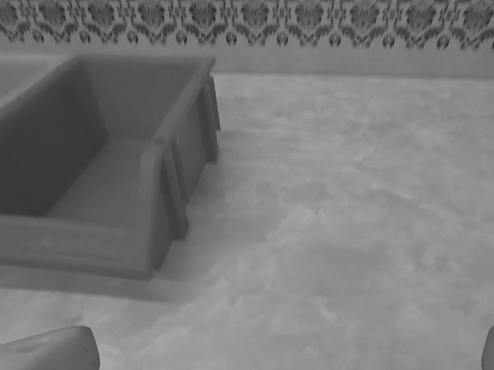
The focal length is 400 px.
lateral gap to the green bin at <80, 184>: Left 167 millimeters
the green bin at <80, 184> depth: 313 millimeters
